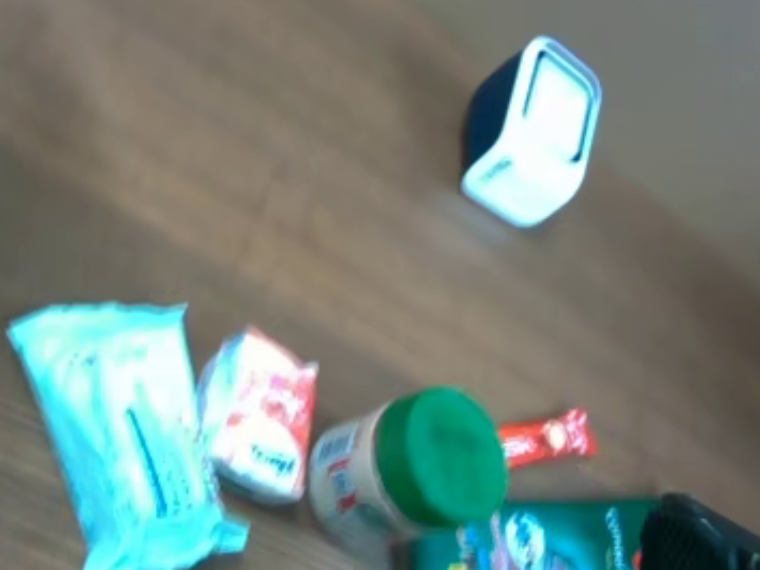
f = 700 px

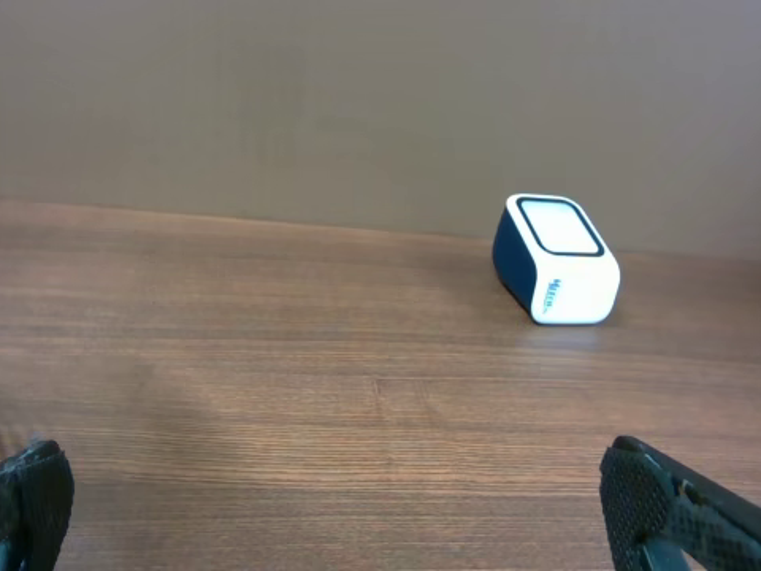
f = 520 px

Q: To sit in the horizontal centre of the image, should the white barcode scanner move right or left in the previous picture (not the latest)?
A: Left
